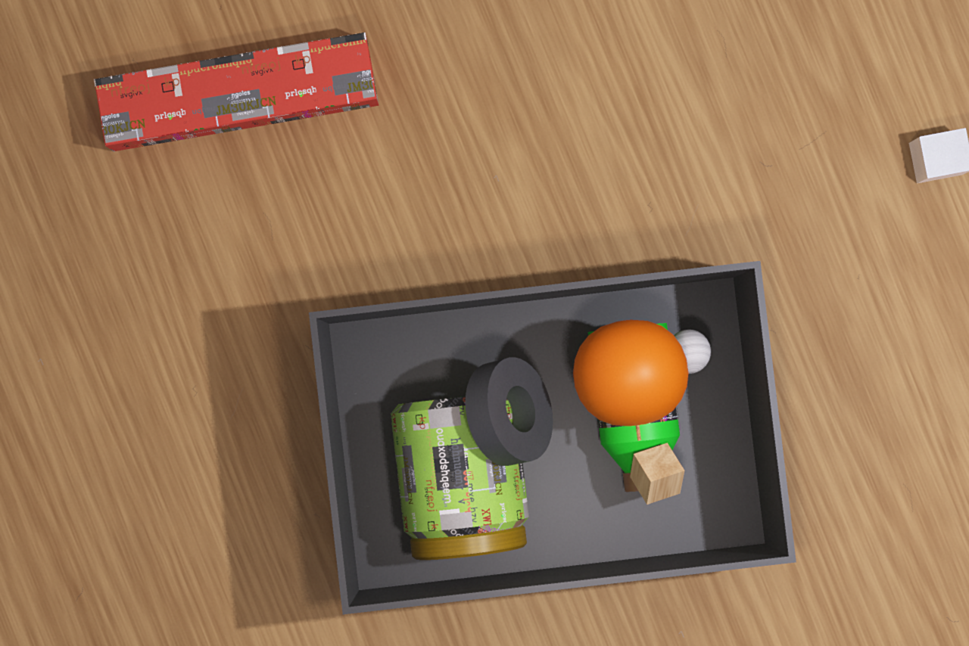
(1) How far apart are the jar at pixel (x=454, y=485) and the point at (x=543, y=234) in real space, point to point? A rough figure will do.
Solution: 21 centimetres
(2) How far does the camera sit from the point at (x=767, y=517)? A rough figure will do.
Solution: 147 centimetres
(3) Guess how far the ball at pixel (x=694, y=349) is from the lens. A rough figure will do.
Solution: 144 centimetres
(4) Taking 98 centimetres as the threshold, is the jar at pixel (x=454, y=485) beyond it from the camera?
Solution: yes
